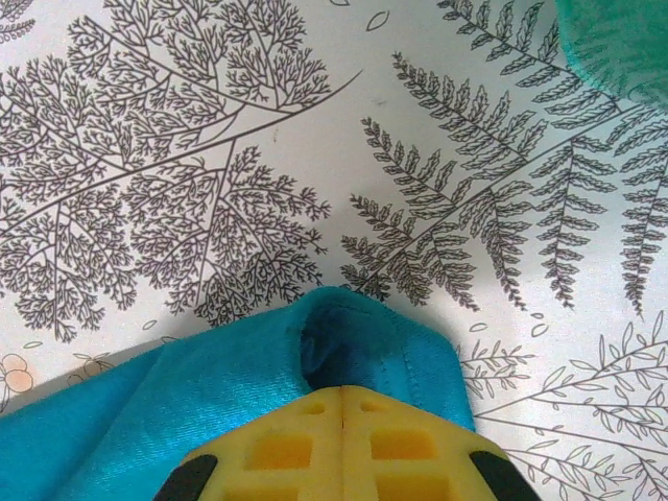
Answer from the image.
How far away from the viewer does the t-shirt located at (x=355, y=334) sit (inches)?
The depth is 4.4 inches.
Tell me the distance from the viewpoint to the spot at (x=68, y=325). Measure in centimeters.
Depth: 13.6 centimeters.
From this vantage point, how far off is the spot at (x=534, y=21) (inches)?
I'd estimate 3.9 inches.
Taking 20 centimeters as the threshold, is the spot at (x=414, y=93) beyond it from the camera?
nope
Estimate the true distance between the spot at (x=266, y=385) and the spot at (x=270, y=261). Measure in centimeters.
That's roughly 3.8 centimeters.
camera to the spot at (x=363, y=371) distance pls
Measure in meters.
0.109 meters from the camera.
